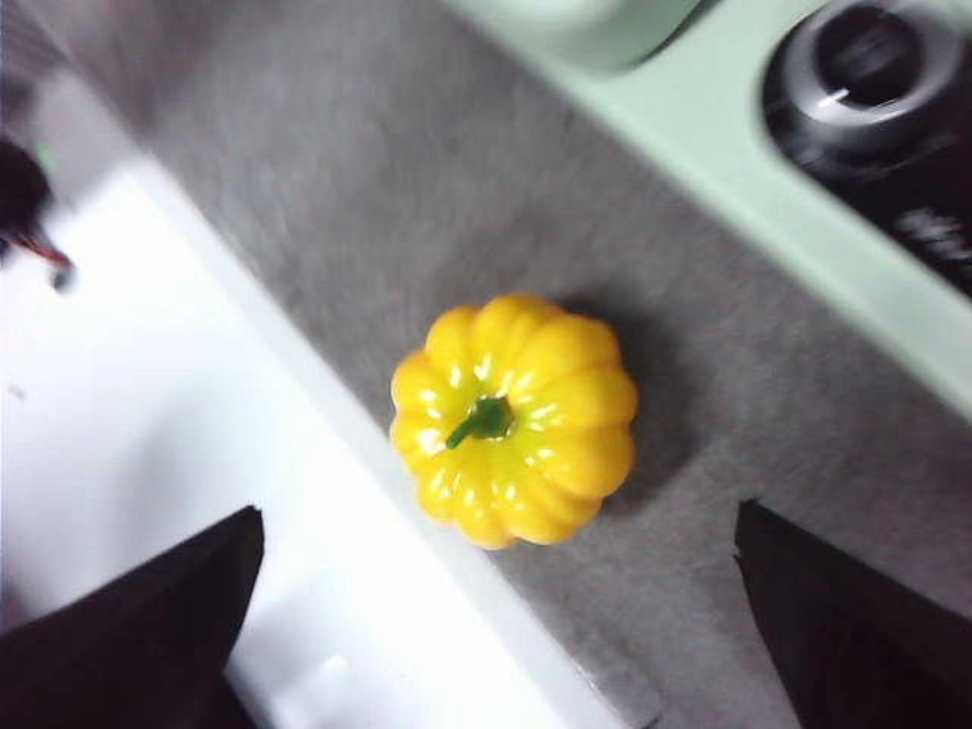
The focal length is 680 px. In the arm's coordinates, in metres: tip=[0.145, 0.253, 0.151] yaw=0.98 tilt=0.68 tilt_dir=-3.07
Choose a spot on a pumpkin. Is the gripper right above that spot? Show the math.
Pumpkin: pixel (515, 421)
Where the gripper would land: (663, 500)
Gap right in the picture ~ -0.032 m
Gap up in the picture ~ 0.024 m
Picture right, in the arm's axes = (cos(yaw), sin(yaw)) = (cos(0.98), sin(0.98)) = (0.557, 0.830)
Picture up, in the arm's axes = (-sin(yaw), cos(yaw)) = (-0.830, 0.557)
Move = gap right * picture right + gap up * picture up = -0.032 * (0.557, 0.830) + 0.024 * (-0.830, 0.557) = (-0.038, -0.013) m
New position = tip + move = (0.145, 0.253) + (-0.038, -0.013) = (0.107, 0.240) m
Distance to move = sqrt((-0.038)**2 + (-0.013)**2) = 0.040 m
Lined up (within 0.02 m)? 0.040 >= 0.02, so no
